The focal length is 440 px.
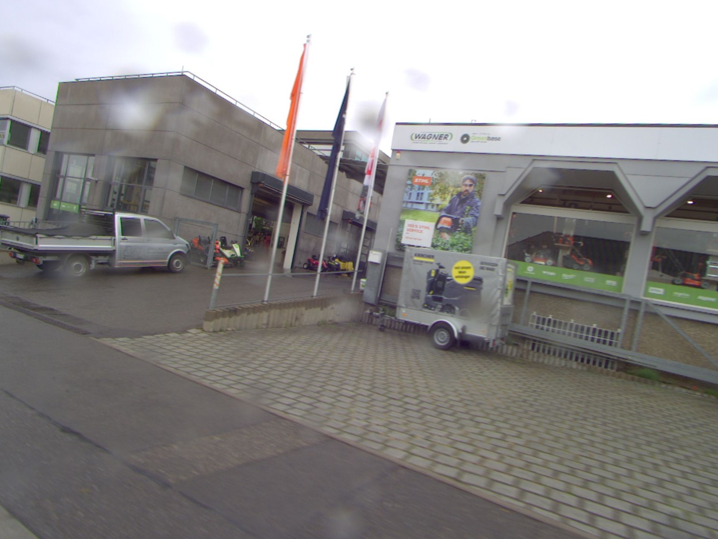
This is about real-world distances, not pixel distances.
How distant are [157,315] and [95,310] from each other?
52.9 inches

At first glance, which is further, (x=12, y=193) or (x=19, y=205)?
(x=12, y=193)

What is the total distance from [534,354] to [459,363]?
3.15 meters

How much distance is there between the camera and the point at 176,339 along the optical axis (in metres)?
7.88

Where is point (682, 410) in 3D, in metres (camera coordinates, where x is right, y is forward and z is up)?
(5.70, 7.66, -2.39)

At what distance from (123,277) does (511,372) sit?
11833 mm

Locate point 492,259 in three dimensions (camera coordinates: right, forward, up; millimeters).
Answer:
(3216, 10576, 231)

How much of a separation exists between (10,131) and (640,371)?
33446mm

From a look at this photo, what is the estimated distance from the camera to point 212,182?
69.9ft

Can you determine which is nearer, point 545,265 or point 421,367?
point 421,367

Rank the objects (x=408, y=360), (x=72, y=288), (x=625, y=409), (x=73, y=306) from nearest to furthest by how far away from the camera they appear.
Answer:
(x=625, y=409) < (x=408, y=360) < (x=73, y=306) < (x=72, y=288)

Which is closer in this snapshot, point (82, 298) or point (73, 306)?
point (73, 306)

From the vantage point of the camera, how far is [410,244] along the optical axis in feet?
45.8

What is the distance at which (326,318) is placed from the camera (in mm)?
12321

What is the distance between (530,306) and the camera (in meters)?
12.3

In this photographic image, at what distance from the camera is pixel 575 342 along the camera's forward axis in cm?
1138

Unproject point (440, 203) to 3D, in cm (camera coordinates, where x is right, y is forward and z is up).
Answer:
(251, 1366, 195)

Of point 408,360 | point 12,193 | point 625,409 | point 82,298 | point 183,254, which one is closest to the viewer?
point 625,409

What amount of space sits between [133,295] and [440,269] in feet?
25.7

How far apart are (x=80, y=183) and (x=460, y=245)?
2263 centimetres

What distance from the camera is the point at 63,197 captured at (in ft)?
76.1

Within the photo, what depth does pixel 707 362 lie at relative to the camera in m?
10.3

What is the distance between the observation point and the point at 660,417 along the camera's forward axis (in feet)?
22.7
